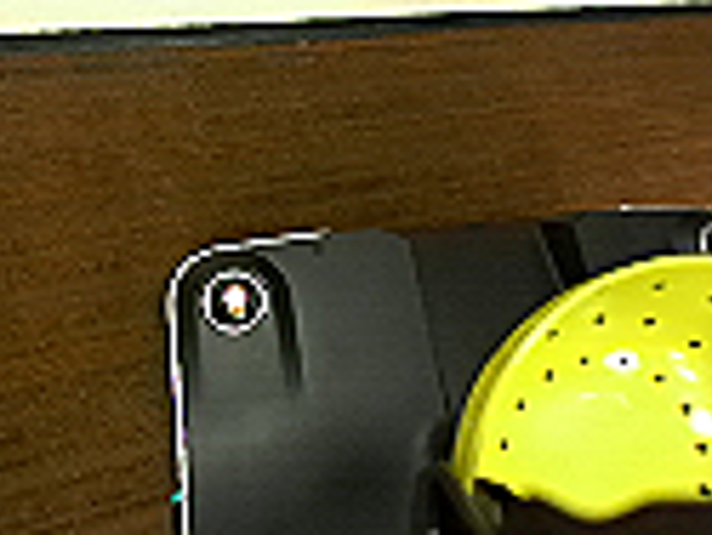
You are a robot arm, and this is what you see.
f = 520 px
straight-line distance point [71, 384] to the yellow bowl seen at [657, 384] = 54.9 cm
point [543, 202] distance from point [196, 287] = 49.4 cm
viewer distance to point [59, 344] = 56.1 cm
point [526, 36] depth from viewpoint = 94.5 cm
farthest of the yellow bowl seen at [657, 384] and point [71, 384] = Point [71, 384]
